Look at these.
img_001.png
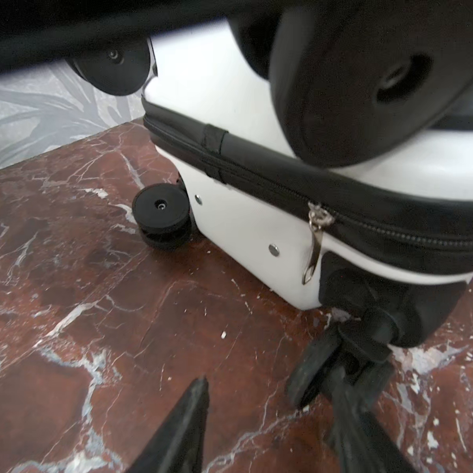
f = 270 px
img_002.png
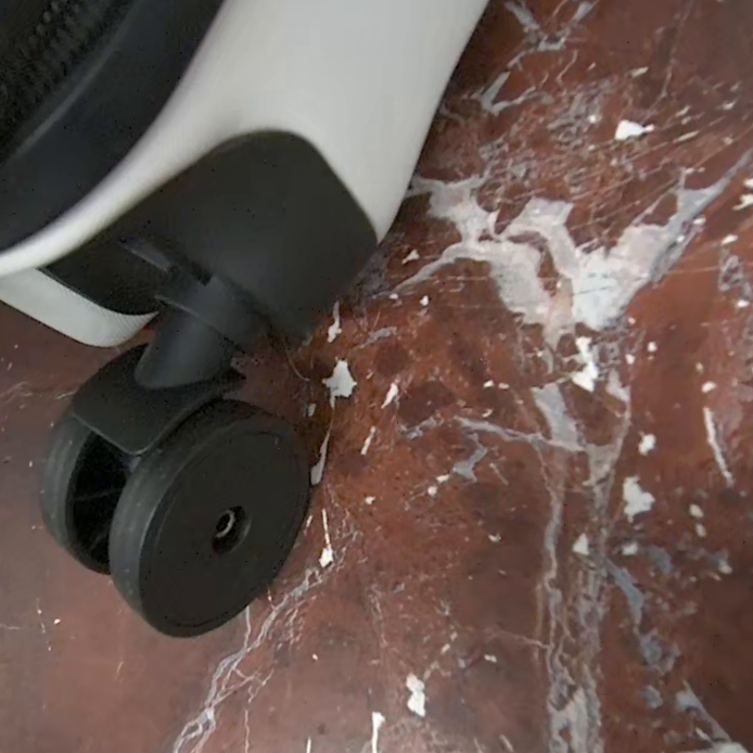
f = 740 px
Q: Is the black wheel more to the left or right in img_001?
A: right
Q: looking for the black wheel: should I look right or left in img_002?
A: left
